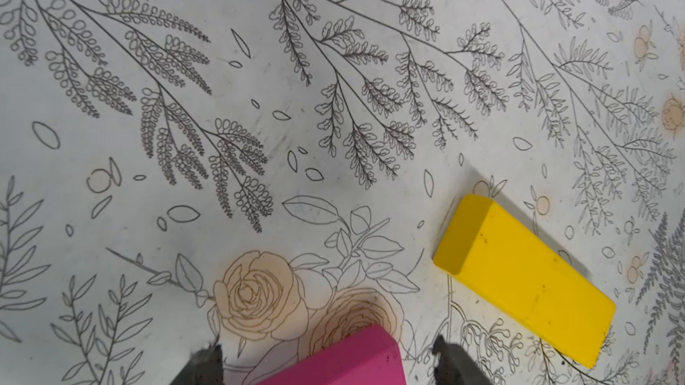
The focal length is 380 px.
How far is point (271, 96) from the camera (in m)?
0.120
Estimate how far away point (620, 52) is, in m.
0.186
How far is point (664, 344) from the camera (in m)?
0.210
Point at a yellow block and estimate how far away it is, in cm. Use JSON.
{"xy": [491, 250], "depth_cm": 13.8}
